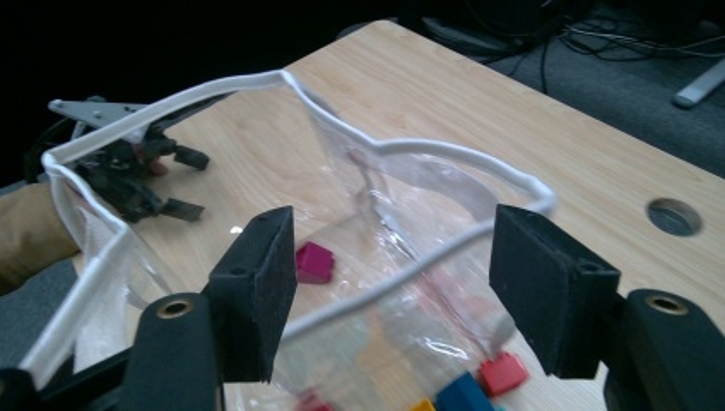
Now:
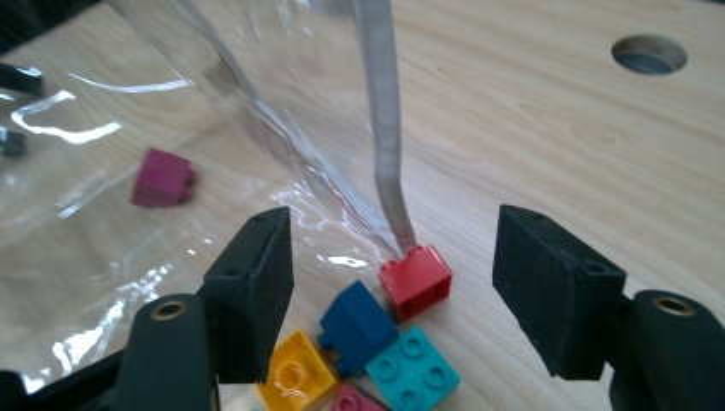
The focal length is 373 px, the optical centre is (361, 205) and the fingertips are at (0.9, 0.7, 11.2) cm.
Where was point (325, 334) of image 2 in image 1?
[440, 403]
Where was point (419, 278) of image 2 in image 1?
[507, 376]
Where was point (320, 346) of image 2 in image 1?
[433, 410]
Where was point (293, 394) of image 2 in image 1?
out of view
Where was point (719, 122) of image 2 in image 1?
[720, 283]
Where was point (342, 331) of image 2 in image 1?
[456, 404]
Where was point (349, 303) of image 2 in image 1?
[462, 387]
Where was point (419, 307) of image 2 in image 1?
[501, 392]
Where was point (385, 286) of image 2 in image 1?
[484, 378]
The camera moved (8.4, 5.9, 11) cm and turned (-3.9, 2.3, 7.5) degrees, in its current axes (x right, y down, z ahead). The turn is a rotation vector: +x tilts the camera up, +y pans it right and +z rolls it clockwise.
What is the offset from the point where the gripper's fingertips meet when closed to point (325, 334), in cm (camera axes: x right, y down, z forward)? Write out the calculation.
Same point in image 1: (440, 403)
Lens distortion: small
With the camera's turn undone = (440, 403) rotated by (3.9, -2.3, -7.5) degrees = (445, 360)
Disparity in x = 445 − 325 = 120 px
Pixels from centre = 445 − 361 = 84 px
Depth = (focal length × move right − pixels from centre × move ahead) / disparity = (373 × 8.4 − 84 × 11) / 120 = (3133.2 − 924) / 120 = 2209.2 / 120 = 18.4 cm
Right of the camera = (x − centre x) × depth / focal length = (325 − 361) × 18.4 / 373 = -1.8 cm
Down from the camera = (y − centre y) × depth / focal length = (334 − 205) × 18.4 / 373 = 6.4 cm
Offset = (right, down, depth) − fingertips = (-1.8, 6.4, 18.4) − (0.9, 0.7, 11.2) = (-2.7, 5.7, 7.2) cm
Would closing now pinch that exact spot? no
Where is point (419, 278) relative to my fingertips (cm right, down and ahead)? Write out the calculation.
Same point in image 1: (507, 376)
Lens distortion: small
With the camera's turn undone = (507, 376) rotated by (3.9, -2.3, -7.5) degrees = (505, 325)
Disparity in x = 505 − 419 = 86 px
Pixels from centre = 505 − 361 = 144 px
Depth = (focal length × move right − pixels from centre × move ahead) / disparity = (373 × 8.4 − 144 × 11) / 86 = (3133.2 − 1584) / 86 = 1549.2 / 86 = 18.0 cm
Right of the camera = (x − centre x) × depth / focal length = (419 − 361) × 18.0 / 373 = 2.8 cm
Down from the camera = (y − centre y) × depth / focal length = (278 − 205) × 18.0 / 373 = 3.5 cm
Offset = (right, down, depth) − fingertips = (2.8, 3.5, 18.0) − (0.9, 0.7, 11.2) = (1.9, 2.8, 6.8) cm
Would closing now pinch that exact spot? no
